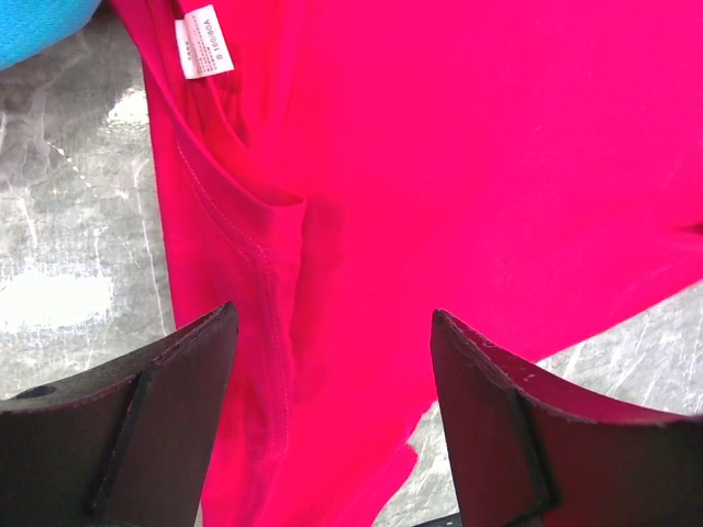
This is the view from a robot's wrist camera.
So how far away from us is the spot at 473,408 in this picture?
Options: 3.8 inches | 1.8 inches
=> 3.8 inches
The white label at 203,42 and the spot at 577,154: which one is nearer to the camera?
Options: the white label at 203,42 | the spot at 577,154
=> the white label at 203,42
The spot at 391,416 — depth?
Options: 1.6 inches | 3.1 inches | 11.6 inches | 6.0 inches
=> 11.6 inches
